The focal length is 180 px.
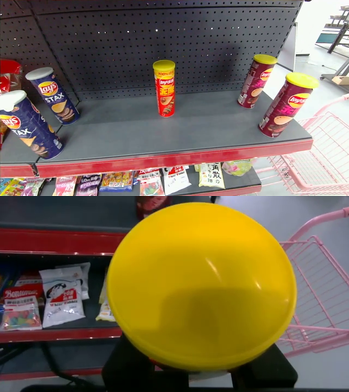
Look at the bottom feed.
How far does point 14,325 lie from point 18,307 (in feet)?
0.199

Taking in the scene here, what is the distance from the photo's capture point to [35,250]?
0.301 metres

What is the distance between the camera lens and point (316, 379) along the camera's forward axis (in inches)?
47.46

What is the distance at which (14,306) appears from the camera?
23.90 inches

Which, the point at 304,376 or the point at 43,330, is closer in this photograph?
the point at 43,330

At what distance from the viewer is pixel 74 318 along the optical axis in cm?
62.7

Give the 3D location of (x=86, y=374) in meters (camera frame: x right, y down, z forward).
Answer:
(-0.452, 0.418, 0.920)

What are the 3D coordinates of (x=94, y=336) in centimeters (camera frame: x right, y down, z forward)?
(-28.9, 15.5, 64.6)

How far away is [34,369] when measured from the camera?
2.892 ft

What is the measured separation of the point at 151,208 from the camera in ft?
0.973

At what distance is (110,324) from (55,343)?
21.05 inches

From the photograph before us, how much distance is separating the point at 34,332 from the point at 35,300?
106mm

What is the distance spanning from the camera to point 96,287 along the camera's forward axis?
0.714m

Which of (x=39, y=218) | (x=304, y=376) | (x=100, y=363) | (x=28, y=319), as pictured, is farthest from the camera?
(x=304, y=376)

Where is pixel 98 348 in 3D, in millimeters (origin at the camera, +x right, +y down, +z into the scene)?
(-408, 296, 964)

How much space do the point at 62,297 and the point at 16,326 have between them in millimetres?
166

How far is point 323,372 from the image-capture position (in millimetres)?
1238

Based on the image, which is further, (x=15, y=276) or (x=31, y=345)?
(x=31, y=345)

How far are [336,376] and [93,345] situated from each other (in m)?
1.615

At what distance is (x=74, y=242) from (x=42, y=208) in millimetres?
95

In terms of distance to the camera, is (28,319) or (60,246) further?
(28,319)

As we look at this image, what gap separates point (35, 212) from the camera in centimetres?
30.9

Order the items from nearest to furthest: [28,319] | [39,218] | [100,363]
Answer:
1. [39,218]
2. [28,319]
3. [100,363]
